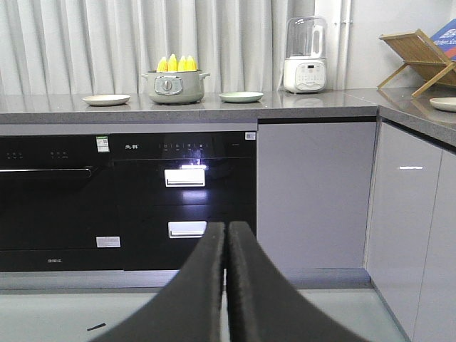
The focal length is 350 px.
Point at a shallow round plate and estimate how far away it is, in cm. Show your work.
Location: (106, 100)
Endpoints: (83, 100), (128, 100)
Size in the image = 128 - 83 = 45 px
Physical size ~ 18.4 cm
Distance = focal length * physical size / size in the image = 350 * 18.4 / 45 = 143.1 cm
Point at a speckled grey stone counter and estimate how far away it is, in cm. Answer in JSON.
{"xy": [313, 105], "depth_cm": 138.3}
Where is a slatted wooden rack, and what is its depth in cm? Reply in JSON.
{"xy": [420, 53], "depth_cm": 156.2}
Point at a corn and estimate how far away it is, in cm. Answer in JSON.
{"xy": [173, 64], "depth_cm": 160.2}
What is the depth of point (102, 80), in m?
1.955
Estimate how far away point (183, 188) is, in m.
1.461
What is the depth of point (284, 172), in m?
1.429
